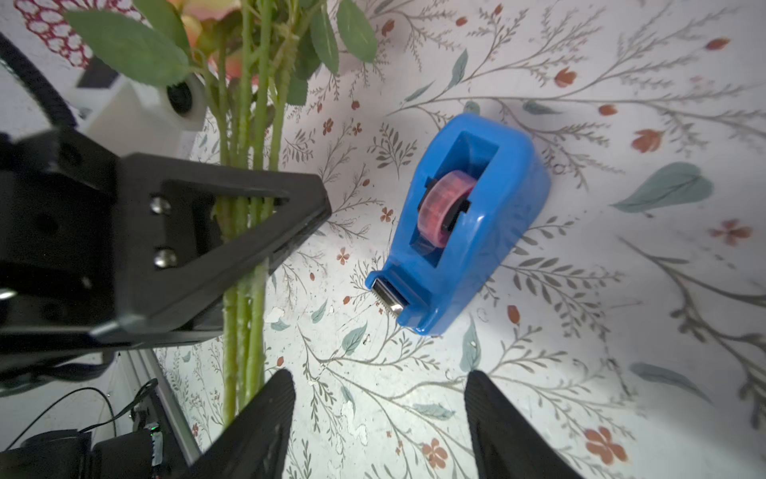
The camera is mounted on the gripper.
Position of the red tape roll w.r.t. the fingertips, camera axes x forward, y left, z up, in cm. (3.7, -3.7, 7.3)
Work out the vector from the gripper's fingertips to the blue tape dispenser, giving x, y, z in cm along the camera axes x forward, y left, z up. (3.5, -4.8, 7.2)
